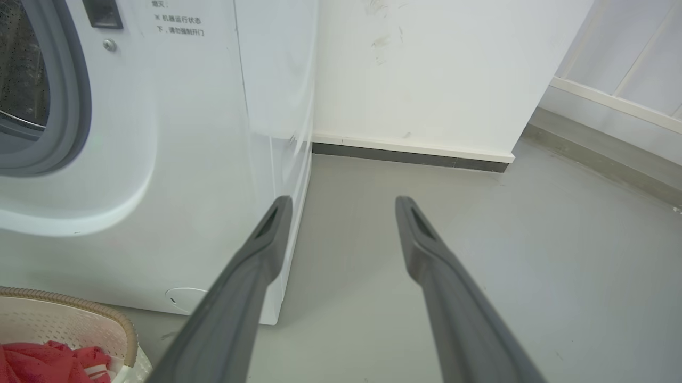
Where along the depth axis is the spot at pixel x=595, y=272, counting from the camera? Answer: 64.3 cm.
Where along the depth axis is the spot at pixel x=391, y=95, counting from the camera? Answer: 80.4 cm.
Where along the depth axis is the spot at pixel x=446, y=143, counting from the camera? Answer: 88.7 cm.
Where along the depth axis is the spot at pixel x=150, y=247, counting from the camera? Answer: 32.0 cm.
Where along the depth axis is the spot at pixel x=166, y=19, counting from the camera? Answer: 16.0 cm.
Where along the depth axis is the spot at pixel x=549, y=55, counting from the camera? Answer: 70.1 cm.
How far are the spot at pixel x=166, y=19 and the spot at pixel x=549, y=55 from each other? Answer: 91.1 cm.
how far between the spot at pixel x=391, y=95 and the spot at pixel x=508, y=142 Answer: 43.0 cm.
